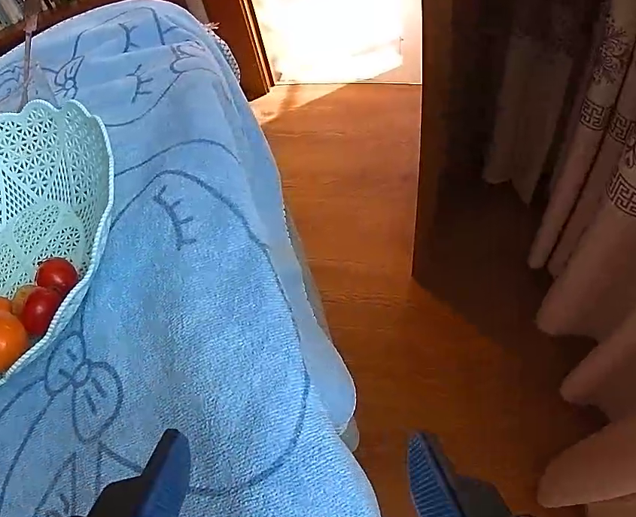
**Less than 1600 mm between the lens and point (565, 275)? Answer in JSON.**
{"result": true}

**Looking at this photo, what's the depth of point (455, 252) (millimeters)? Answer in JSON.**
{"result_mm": 1033}

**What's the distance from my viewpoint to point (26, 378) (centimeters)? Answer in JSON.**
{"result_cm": 24.6}

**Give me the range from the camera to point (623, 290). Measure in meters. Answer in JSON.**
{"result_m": 0.643}

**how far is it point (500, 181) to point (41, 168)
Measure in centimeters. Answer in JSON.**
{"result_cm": 105.0}

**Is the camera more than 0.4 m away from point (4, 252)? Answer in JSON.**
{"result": false}

